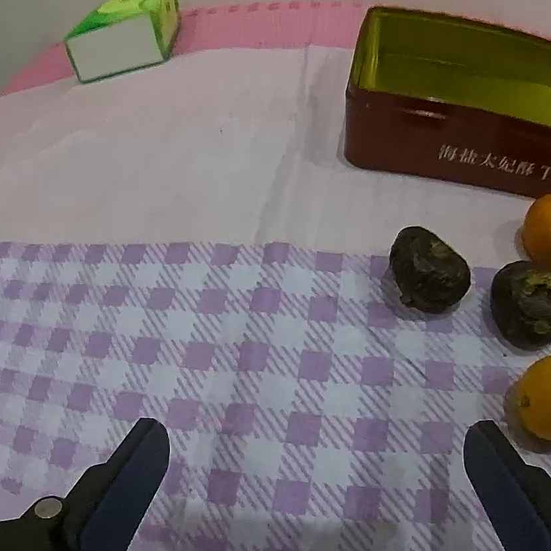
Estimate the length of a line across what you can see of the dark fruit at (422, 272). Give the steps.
Actual span ~ 3.6 cm
Edges: (391, 247), (458, 301)
Span in the image = sqrt((458 - 391)**2 + (301 - 247)**2) = 86 px
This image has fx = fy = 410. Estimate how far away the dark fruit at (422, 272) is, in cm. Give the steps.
Distance from the camera = focal length * actual span / span in the image = 410 * 3.6 / 86 = 17.2 cm
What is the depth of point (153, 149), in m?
0.25
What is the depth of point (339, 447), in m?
0.15
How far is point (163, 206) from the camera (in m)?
0.21
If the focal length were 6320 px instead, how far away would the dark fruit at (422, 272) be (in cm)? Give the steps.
Distance from the camera = focal length * actual span / span in the image = 6320 * 3.6 / 86 = 264.6 cm
